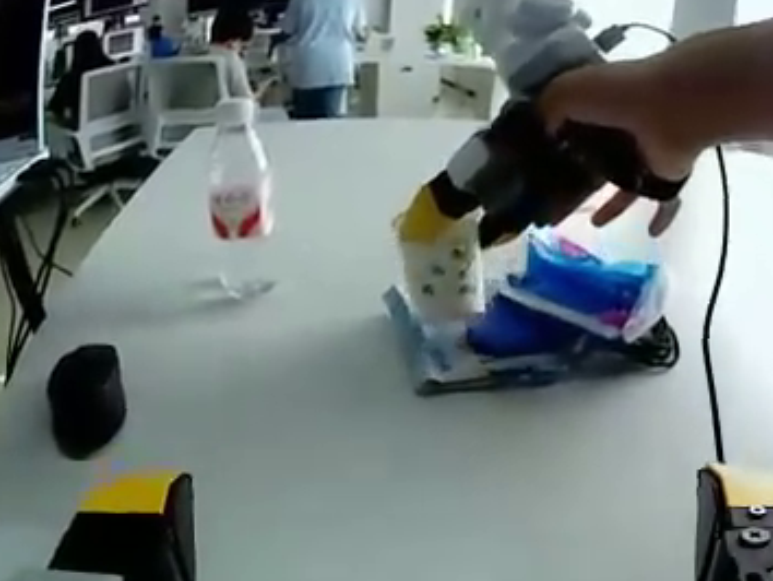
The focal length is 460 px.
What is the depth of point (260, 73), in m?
2.89
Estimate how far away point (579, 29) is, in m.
0.25
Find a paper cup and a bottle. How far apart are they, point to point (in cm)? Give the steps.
Paper cup: at (442, 269), depth: about 32.7 cm
Bottle: at (243, 223), depth: about 35.6 cm
Difference across the image: about 16.6 cm
Depth difference = 35.6 - 32.7 = 2.9 cm
Straight-line distance = sqrt(difference across the image^2 + depth difference^2) = sqrt(16.6^2 + 2.9^2) = 16.9 cm
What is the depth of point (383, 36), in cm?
444.4
